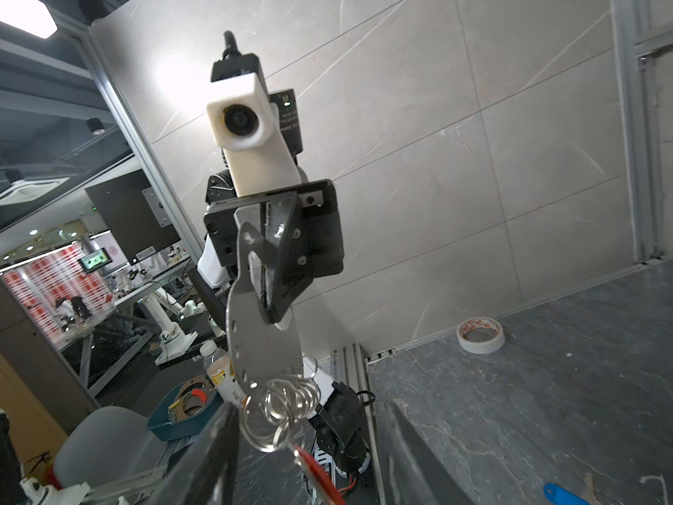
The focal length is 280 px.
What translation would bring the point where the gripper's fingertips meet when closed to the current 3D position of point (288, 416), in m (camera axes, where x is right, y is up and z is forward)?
(-0.012, -0.019, 0.033)

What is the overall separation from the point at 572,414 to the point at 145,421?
1.244 m

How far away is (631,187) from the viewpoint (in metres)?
0.726

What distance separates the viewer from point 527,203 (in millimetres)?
733

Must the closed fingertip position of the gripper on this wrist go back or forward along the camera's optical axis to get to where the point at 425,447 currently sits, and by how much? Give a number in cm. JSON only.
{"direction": "back", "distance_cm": 2.0}

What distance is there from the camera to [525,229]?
75.1 cm

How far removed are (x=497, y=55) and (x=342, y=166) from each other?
38.5 centimetres

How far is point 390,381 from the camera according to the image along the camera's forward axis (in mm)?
663

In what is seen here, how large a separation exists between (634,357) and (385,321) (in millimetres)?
460

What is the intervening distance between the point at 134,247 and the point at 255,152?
784mm

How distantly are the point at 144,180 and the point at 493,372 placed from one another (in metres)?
0.989

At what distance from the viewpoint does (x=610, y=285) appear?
687 millimetres

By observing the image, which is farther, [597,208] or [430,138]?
[597,208]

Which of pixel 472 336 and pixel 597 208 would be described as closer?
pixel 472 336

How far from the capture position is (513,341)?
0.643m

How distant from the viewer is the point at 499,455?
1.520ft

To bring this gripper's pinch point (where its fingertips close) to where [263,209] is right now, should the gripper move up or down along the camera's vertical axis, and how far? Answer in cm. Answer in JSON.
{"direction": "up", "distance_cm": 7.8}

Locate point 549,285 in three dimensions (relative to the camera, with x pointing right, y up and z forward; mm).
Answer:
(545, -82, 795)

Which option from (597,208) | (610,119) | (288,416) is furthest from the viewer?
(597,208)

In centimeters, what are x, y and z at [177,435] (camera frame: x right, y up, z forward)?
(-43.4, -46.6, 72.7)

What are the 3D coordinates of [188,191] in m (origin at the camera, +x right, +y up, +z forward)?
(-0.378, 0.144, 0.681)

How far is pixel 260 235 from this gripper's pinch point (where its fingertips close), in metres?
0.108

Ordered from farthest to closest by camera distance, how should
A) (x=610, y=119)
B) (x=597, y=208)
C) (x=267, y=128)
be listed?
(x=597, y=208) → (x=610, y=119) → (x=267, y=128)

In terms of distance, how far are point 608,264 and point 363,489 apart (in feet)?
2.561

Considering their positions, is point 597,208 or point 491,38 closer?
point 491,38

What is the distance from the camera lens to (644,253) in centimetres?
76.4

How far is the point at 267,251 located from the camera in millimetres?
169
